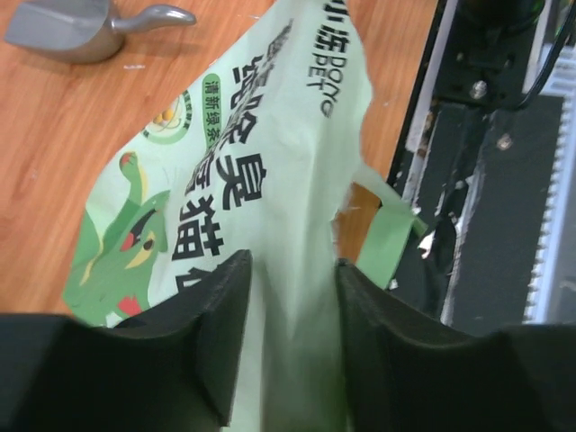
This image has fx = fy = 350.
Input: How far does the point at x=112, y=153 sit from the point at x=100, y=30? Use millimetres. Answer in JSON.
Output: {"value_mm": 125}
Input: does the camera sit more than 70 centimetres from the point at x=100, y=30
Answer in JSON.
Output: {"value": false}
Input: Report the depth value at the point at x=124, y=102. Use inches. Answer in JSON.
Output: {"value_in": 14.7}
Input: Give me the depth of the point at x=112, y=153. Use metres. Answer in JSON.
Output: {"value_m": 0.358}
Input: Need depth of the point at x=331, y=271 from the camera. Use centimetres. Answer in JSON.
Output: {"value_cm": 12.6}
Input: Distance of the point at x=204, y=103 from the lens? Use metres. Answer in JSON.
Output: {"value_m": 0.216}
